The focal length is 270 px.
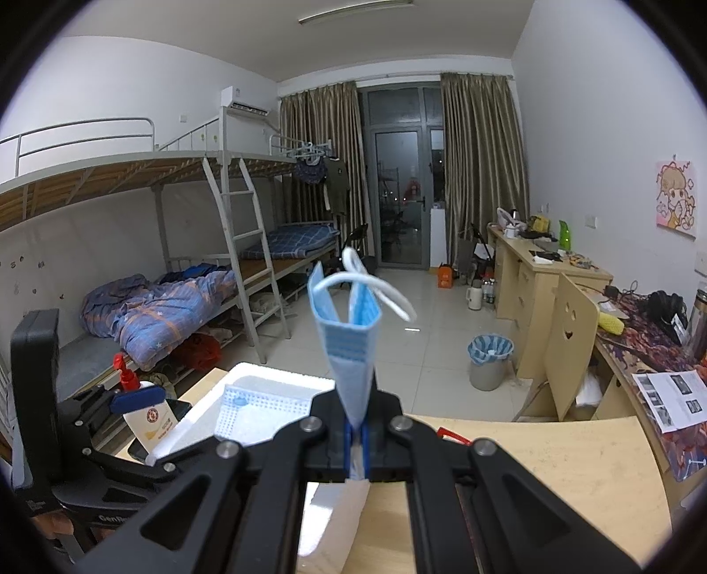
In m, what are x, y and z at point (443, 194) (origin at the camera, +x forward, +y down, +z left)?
(3.214, -1.385, -1.164)

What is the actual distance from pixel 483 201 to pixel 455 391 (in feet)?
8.110

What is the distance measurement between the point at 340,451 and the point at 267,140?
410.6 centimetres

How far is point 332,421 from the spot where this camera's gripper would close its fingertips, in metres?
0.046

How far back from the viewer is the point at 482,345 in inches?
57.15

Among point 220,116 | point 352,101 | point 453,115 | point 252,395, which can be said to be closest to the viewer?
point 252,395

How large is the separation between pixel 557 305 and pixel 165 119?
10.768ft

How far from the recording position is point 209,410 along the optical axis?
0.230 meters

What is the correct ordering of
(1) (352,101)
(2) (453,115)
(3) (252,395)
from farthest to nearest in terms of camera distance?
1. (1) (352,101)
2. (2) (453,115)
3. (3) (252,395)

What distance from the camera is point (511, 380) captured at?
1456 millimetres

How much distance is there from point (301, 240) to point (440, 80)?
9.164ft

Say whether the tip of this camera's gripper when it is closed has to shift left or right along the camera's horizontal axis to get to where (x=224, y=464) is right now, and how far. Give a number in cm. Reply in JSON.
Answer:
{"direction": "left", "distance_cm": 3.6}

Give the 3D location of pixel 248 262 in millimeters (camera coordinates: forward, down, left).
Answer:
(2653, -401, 1098)

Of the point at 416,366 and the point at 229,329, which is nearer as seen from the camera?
the point at 416,366

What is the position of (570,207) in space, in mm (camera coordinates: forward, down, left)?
(1556, -748, -1734)

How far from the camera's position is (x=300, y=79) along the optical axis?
9.772 feet

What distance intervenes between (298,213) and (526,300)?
326.0 centimetres

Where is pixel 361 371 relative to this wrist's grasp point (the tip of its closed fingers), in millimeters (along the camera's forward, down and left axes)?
(-55, -17, -1)

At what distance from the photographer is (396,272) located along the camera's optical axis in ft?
11.972

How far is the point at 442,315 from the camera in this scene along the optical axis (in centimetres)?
238.6

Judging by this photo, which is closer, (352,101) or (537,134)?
(537,134)

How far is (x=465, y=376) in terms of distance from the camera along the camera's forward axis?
157.1cm

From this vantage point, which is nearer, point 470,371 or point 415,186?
point 470,371

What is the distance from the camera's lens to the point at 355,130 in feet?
10.070

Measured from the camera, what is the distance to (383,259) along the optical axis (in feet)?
12.522

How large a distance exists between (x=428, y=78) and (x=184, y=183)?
10.522ft

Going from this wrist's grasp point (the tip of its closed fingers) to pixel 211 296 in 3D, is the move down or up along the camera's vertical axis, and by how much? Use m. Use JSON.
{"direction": "up", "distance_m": 0.063}
